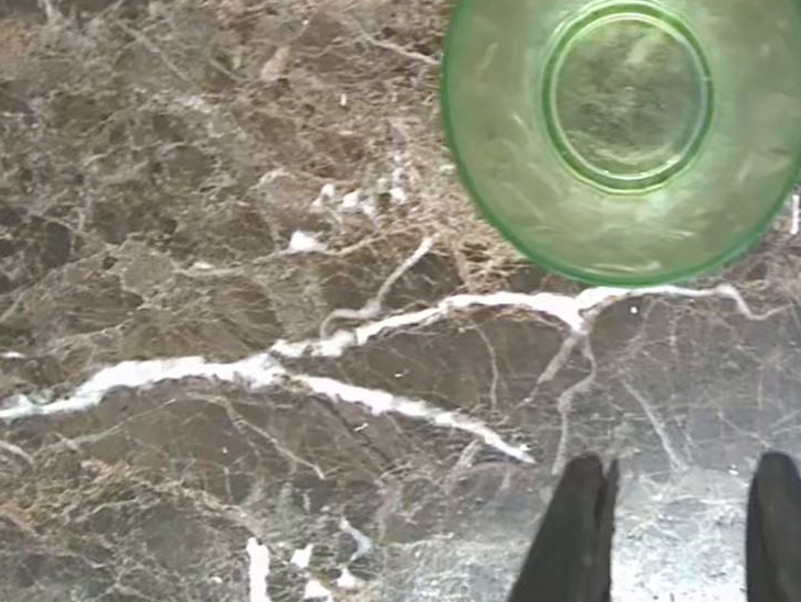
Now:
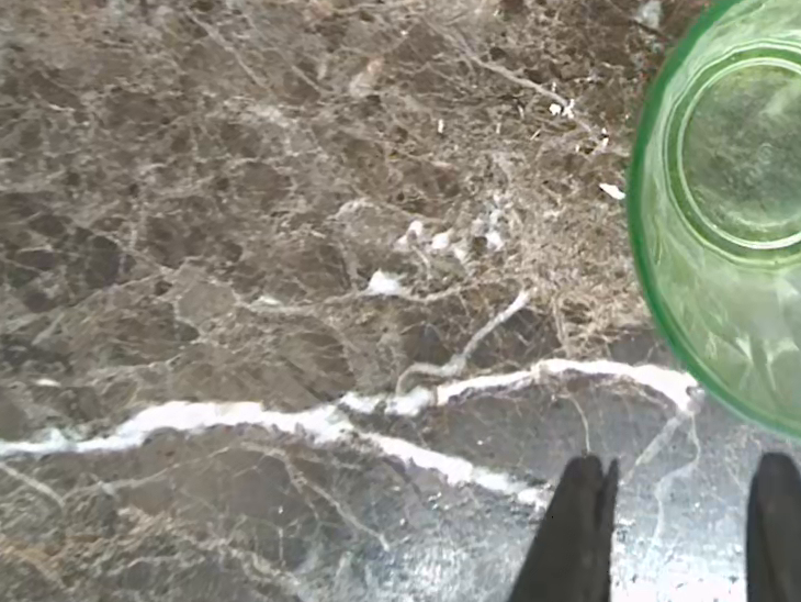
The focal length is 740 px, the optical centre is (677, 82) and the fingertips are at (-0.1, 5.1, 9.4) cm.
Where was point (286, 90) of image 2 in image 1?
[207, 81]
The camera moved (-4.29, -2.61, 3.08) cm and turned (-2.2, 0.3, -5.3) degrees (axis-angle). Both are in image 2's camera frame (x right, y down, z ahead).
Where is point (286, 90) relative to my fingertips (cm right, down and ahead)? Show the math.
In image 1: (207, 81)
Lens distortion: small
Without the rotation = (207, 81) rotated by (2.2, -0.3, 5.3) degrees = (204, 9)
Disparity in x = 204 - 286 = -82 px
Pixels from centre = 204 - 677 = -473 px
Depth = (focal length · move right - pixels from centre · move ahead) / disparity = (740 · (-4.29) - (-473) · 3.08) / (-82) = (-3174.6 - (-1456.84)) / (-82) = -1717.76 / (-82) = 20.9 cm
Right of the camera = (x - centre x) · depth / focal length = (286 - 677) · 20.9 / 740 = -11.0 cm
Down from the camera = (y - centre y) · depth / focal length = (90 - 82) · 20.9 / 740 = 0.2 cm
Offset = (right, down, depth) - fingertips = (-11.0, 0.2, 20.9) - (-0.1, 5.1, 9.4) = (-10.9, -4.9, 11.5) cm
Between the fingers? no
